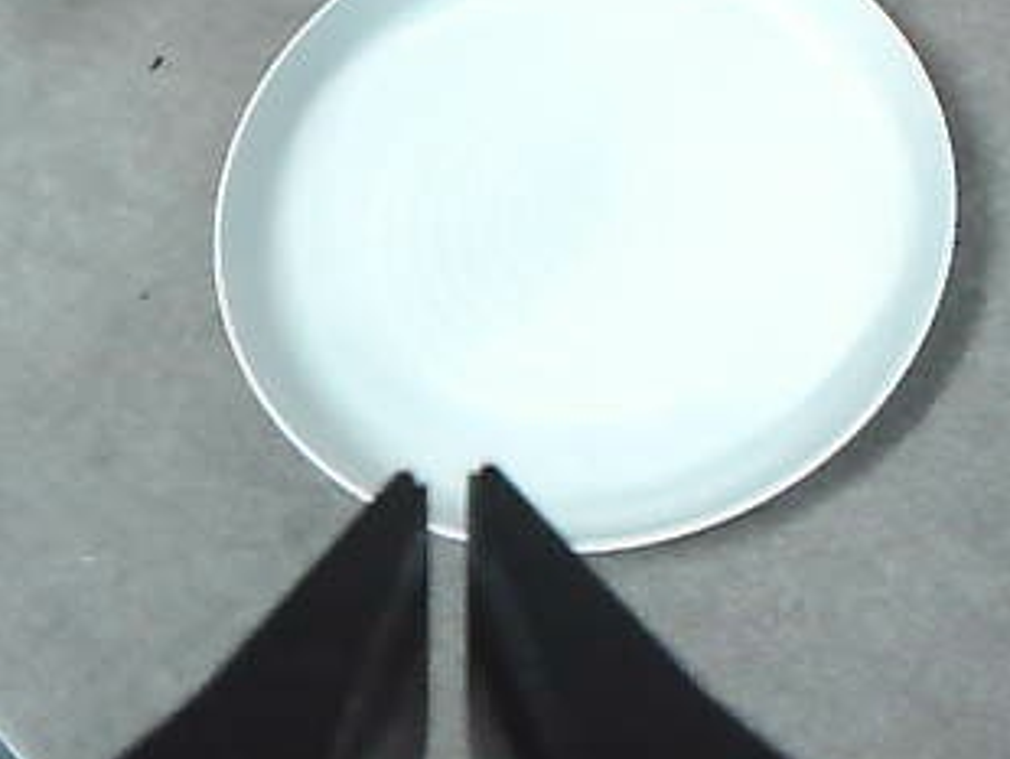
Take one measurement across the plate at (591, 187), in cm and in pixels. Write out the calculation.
True span ≈ 18.4 cm
Edges: (216, 223), (952, 223)
Apparent span = 952 − 216 = 736 px
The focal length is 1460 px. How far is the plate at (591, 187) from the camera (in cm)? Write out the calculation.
Depth = focal length × true span ÷ apparent span = 1460 × 18.4 ÷ 736 = 36.5 cm
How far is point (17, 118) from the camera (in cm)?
44.0
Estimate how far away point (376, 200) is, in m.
0.394
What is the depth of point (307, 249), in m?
0.390
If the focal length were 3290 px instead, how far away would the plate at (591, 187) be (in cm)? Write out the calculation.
Depth = focal length × true span ÷ apparent span = 3290 × 18.4 ÷ 736 = 82.2 cm
